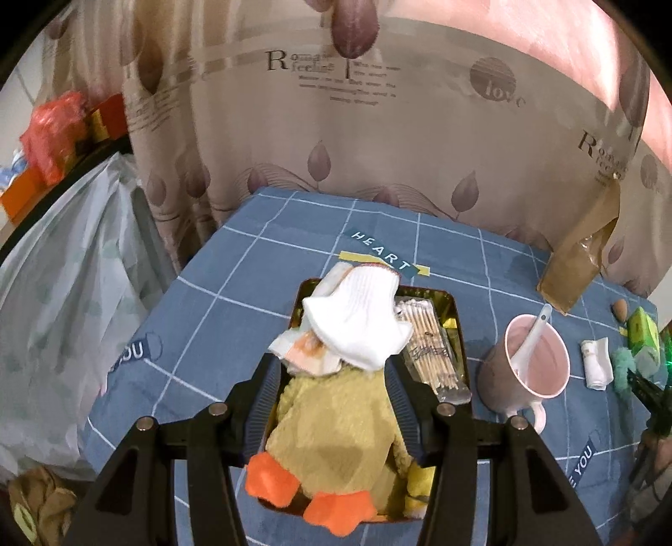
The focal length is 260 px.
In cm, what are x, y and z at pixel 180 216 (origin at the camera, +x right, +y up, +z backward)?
(-38.6, 18.6, -56.0)

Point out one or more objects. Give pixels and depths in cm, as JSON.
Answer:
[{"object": "duck plush", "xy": [332, 424], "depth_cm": 16.2}, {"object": "tray", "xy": [456, 332], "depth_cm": 24.1}]

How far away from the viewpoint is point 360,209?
1.484 feet

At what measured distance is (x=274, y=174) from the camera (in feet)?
1.625

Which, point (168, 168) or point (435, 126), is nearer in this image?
point (435, 126)

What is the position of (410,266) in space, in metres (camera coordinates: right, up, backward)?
(0.115, 0.033, -0.362)

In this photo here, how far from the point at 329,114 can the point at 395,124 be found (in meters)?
0.114

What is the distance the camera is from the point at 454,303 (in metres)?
0.259

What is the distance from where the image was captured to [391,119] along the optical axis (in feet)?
1.130

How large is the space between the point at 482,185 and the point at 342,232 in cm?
27.3

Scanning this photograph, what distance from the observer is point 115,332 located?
49.4cm

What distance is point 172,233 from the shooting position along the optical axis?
55.0 centimetres

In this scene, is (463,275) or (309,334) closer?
(309,334)

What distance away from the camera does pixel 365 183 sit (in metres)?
0.455

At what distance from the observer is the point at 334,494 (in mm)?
134

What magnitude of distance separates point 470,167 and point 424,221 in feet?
0.438

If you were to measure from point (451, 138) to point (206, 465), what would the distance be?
47.1 centimetres

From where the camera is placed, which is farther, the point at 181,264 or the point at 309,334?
the point at 181,264
